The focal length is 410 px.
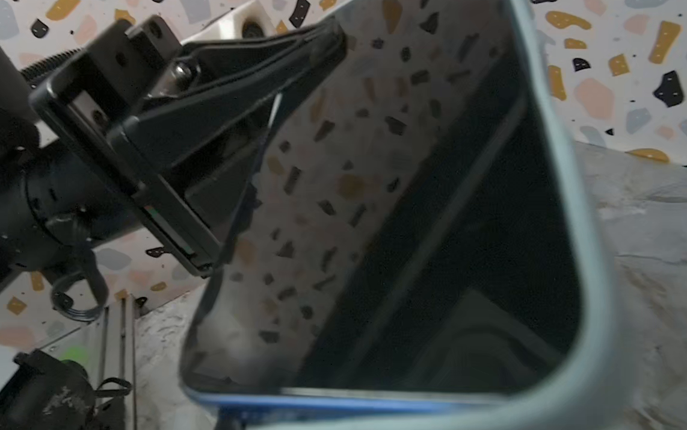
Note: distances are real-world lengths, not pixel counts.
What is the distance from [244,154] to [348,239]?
0.083m

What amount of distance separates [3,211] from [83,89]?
8.7 cm

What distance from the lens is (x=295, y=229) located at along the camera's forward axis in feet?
0.294

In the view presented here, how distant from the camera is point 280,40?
152 mm

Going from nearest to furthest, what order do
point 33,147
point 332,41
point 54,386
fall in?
point 332,41
point 33,147
point 54,386

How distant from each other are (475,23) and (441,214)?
5.8cm

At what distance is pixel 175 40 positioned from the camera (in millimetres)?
171

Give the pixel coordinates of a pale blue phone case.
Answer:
(600, 327)

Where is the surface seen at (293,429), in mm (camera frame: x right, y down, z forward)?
(-8, 32, 66)

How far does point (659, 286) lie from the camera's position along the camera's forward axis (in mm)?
450

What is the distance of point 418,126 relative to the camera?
0.307 feet

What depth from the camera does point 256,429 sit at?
7.1 cm

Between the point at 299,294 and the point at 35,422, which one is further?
the point at 35,422

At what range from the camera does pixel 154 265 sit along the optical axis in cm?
64.9

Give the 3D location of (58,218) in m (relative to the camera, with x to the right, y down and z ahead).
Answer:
(-0.129, 0.002, 0.164)

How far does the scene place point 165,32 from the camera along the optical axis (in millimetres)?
167

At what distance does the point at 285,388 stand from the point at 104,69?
0.443 ft

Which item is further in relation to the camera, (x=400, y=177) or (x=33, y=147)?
(x=33, y=147)
